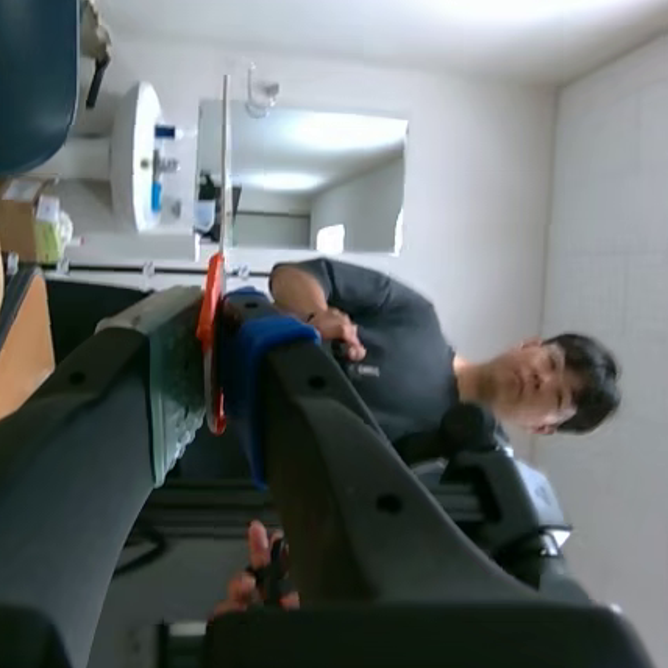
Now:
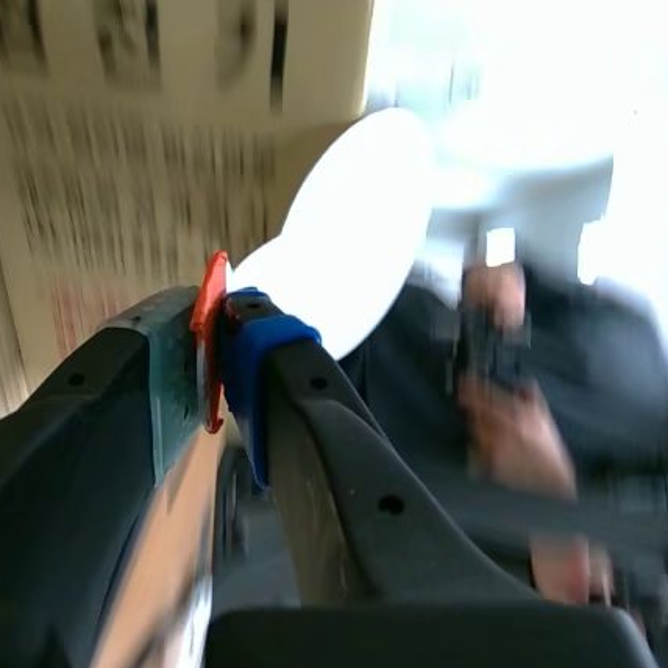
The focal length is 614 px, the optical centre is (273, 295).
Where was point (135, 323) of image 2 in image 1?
on the gripper
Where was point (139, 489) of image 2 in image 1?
on the gripper
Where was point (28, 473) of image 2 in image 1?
on the gripper
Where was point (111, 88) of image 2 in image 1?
out of view
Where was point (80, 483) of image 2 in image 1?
on the gripper
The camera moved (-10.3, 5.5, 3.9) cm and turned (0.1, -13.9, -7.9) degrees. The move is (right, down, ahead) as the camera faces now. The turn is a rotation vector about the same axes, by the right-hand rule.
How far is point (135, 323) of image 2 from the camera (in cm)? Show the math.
Match in image 1: it moves with the camera, so can't triangulate
Depth ≈ 10.4 cm
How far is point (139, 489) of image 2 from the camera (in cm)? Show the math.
Match in image 1: it moves with the camera, so can't triangulate
Depth ≈ 10.1 cm
